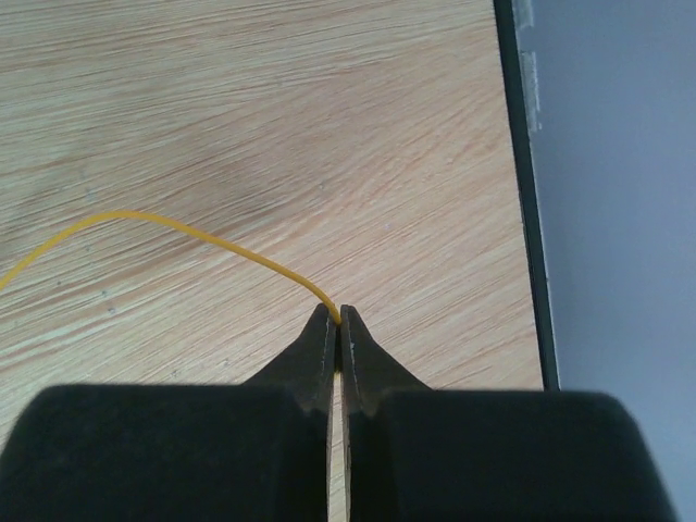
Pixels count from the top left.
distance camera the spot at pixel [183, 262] 16.3 cm, roughly.
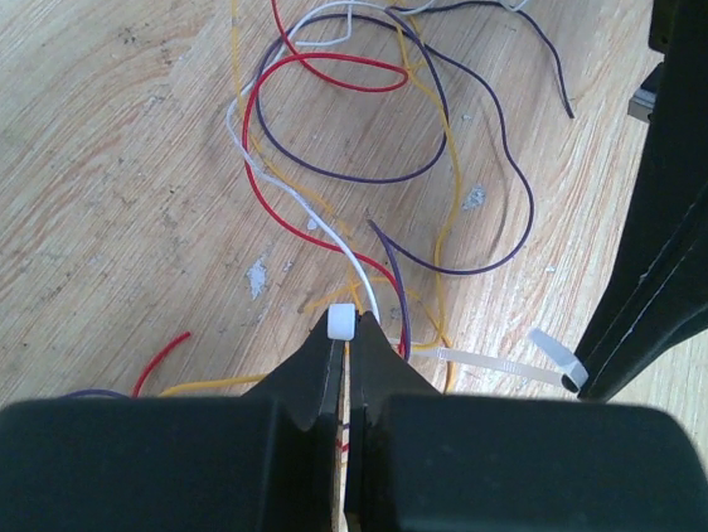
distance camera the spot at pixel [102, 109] 21.6 cm, roughly.
